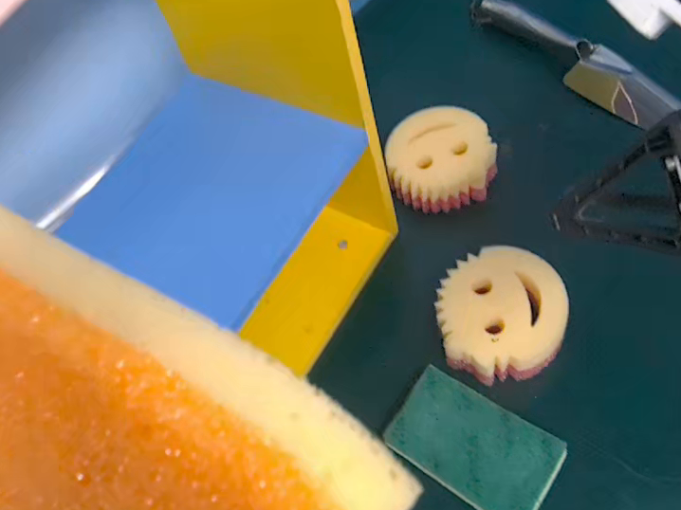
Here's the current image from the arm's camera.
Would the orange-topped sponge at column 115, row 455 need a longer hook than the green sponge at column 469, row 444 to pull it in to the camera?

no

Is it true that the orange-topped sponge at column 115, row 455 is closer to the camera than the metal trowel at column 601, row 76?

yes

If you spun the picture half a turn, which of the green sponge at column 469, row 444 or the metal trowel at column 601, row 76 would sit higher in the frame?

the green sponge

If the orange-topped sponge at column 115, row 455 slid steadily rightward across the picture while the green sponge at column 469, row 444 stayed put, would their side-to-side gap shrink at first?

yes

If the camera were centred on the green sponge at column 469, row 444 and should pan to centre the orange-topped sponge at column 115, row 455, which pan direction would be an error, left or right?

right

